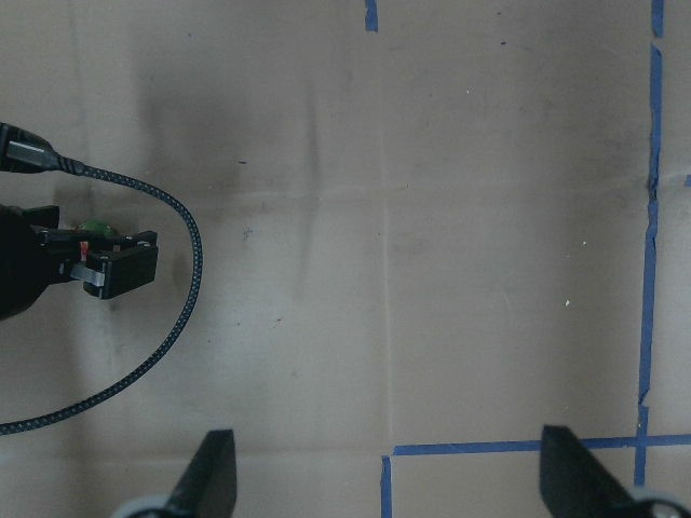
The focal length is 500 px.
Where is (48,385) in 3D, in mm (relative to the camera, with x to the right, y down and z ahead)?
(-274, 115, 457)

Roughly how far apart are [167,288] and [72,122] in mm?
162

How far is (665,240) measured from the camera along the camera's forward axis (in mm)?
435

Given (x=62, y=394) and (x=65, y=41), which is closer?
(x=65, y=41)

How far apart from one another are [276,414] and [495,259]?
0.243 m

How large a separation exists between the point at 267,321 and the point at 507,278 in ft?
0.712

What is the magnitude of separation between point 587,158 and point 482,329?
173mm

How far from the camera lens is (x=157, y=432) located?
46.6 cm

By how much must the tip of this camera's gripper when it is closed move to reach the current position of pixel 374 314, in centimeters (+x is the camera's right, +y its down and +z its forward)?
(1.2, -1.0, 28.8)

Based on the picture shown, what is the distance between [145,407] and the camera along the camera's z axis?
1.517ft

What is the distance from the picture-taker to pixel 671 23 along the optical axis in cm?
40.8

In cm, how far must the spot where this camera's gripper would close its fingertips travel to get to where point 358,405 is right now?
31.0

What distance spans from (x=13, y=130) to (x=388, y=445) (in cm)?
38.4

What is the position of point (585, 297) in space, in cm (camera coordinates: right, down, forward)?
(21.2, 3.3, 44.4)

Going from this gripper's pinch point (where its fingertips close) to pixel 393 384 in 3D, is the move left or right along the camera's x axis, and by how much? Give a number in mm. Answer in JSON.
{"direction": "right", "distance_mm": 30}

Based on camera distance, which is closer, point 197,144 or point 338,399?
point 197,144

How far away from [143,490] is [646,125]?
1.831 ft

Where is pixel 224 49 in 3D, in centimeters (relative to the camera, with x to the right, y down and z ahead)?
(-10.2, -17.6, 41.5)

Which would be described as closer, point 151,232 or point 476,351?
point 151,232

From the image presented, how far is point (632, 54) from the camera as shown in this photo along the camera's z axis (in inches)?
16.24

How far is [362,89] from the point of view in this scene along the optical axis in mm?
419

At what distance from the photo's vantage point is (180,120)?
0.424m

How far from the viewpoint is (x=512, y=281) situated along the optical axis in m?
0.442

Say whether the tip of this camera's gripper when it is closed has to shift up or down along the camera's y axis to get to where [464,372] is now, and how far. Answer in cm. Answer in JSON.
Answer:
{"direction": "down", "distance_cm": 4.4}

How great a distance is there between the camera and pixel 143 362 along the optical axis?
0.456 m
